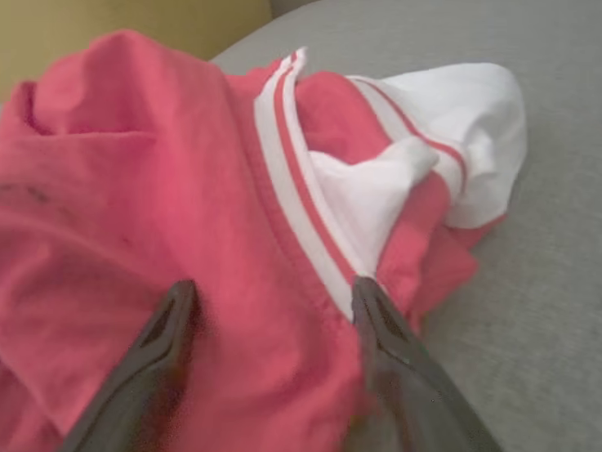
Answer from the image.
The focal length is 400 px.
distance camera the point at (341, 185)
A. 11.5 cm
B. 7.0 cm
A
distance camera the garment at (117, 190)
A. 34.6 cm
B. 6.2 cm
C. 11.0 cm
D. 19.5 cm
C
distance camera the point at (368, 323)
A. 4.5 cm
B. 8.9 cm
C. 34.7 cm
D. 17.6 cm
B
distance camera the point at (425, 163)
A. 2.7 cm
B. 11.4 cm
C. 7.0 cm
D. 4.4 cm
B
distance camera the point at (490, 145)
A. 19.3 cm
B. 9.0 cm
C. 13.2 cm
C
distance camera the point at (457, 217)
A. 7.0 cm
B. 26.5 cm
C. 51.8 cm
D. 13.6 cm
D
